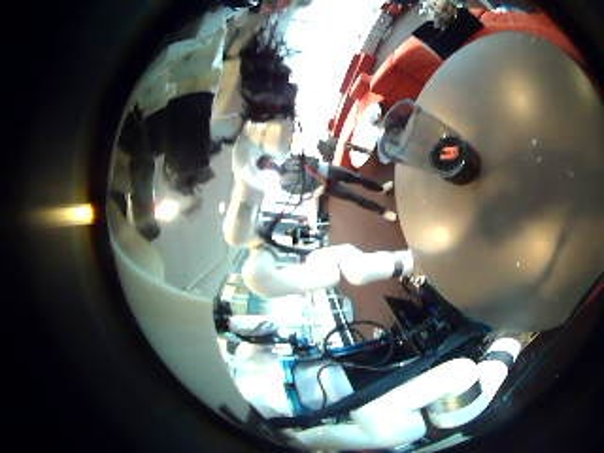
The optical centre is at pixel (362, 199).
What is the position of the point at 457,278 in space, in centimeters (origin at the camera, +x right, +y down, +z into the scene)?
(26.0, 21.6, 30.9)

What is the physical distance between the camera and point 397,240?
5.615 feet

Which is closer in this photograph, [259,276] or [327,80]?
[259,276]

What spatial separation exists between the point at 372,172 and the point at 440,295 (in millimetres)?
2247

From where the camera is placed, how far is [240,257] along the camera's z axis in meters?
2.900

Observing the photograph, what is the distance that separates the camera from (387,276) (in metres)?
0.431

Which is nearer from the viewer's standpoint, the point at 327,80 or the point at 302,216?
the point at 327,80

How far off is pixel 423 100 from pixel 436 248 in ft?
1.915

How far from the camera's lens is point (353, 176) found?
5.750ft

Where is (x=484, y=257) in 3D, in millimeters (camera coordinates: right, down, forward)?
(295, 142, 259)

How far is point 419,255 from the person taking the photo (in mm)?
449

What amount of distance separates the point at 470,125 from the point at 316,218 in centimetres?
505.4

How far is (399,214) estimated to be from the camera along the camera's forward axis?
58.0cm

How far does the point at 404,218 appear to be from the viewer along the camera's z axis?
1.793 ft

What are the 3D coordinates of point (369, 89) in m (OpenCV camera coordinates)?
(0.117, -2.004, 2.175)

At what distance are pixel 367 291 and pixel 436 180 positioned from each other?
7.840 feet

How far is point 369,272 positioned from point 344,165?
2.722 meters

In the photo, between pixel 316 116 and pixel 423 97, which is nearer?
pixel 423 97

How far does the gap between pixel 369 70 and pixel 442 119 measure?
13.955 feet

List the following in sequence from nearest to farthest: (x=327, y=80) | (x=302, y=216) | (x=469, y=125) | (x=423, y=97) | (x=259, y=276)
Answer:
1. (x=259, y=276)
2. (x=469, y=125)
3. (x=423, y=97)
4. (x=327, y=80)
5. (x=302, y=216)

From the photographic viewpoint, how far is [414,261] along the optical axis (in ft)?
1.574

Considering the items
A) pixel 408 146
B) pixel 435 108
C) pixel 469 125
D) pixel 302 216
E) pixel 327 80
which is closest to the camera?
pixel 408 146

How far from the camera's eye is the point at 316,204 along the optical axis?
4.908 m
